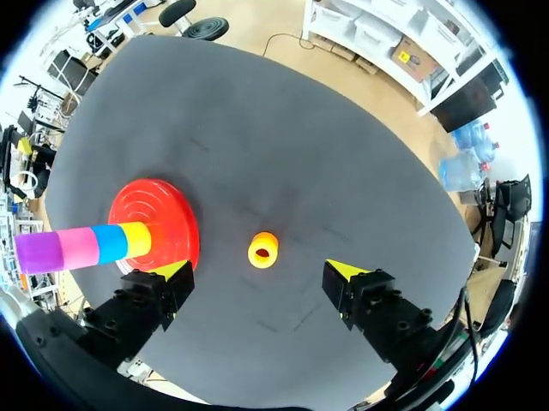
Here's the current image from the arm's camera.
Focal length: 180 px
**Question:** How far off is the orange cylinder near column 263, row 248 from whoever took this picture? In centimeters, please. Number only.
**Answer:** 17.0

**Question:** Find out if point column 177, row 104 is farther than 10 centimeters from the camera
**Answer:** yes

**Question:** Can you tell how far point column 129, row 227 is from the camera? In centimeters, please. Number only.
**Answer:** 18.0

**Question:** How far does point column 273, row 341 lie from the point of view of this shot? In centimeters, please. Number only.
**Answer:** 21.0

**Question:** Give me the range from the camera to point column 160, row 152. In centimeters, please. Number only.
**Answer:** 24.0

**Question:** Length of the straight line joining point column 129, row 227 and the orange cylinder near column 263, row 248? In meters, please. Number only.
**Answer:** 0.170

